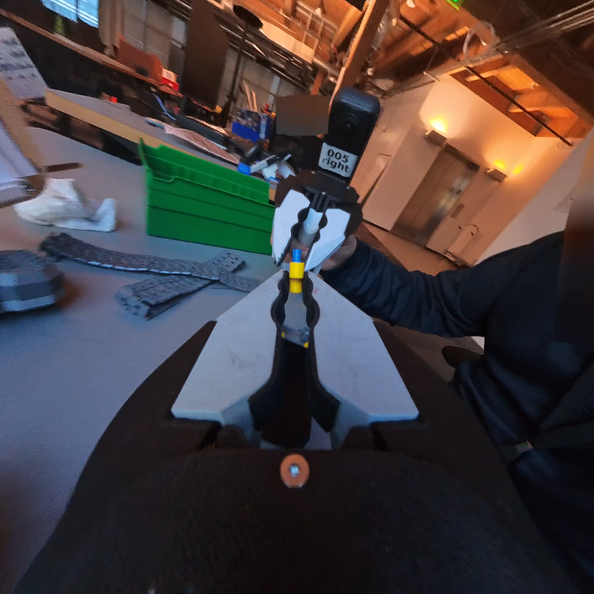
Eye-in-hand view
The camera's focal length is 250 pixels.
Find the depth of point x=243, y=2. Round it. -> Approximately 498 centimetres.
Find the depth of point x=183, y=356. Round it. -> Approximately 8 centimetres.
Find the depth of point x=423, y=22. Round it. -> Approximately 401 centimetres.
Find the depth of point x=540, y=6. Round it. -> Approximately 287 centimetres.
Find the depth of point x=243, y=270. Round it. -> Approximately 42 centimetres.
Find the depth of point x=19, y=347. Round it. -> Approximately 19 centimetres.
